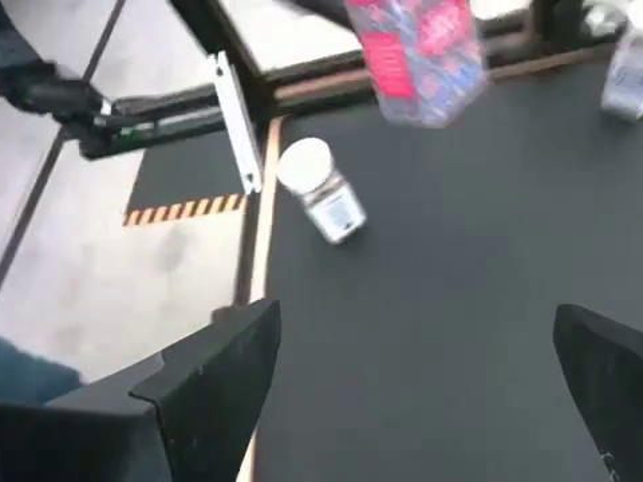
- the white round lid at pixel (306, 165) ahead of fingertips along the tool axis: 27.2cm
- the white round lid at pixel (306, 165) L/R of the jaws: left
